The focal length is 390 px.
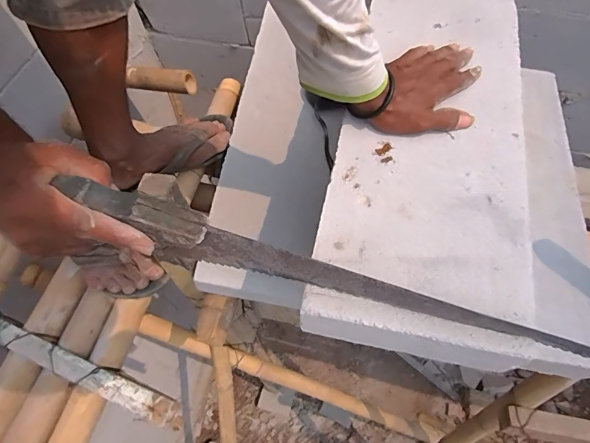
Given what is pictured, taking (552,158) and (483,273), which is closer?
(483,273)

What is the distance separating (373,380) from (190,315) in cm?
145.1

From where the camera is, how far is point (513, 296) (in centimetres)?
32.9

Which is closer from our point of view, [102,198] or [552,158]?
[102,198]

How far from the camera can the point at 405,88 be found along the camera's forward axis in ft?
1.33

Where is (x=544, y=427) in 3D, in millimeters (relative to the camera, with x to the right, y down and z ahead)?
(517, 426, 777)

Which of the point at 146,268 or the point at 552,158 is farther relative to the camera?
the point at 552,158

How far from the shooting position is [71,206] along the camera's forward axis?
0.908 feet

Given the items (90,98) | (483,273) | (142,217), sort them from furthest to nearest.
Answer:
(90,98), (483,273), (142,217)

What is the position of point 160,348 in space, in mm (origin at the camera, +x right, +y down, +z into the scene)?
(-664, 628, 1954)

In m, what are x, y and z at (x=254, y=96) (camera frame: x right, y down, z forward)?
(-0.073, -0.226, 0.713)

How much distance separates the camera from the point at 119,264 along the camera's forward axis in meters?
0.62

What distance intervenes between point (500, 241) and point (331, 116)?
420 mm

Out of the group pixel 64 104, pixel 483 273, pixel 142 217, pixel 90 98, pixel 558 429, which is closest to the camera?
pixel 142 217

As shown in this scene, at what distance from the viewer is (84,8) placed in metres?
0.45

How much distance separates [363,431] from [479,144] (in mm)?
2665

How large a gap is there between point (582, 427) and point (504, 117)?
2.352 feet

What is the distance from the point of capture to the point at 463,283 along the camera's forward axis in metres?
0.34

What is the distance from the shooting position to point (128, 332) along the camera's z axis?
620 mm

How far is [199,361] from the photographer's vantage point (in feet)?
8.23

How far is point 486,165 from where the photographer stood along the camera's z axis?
39.8 centimetres

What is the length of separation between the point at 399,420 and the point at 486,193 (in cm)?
153.0

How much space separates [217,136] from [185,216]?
458mm
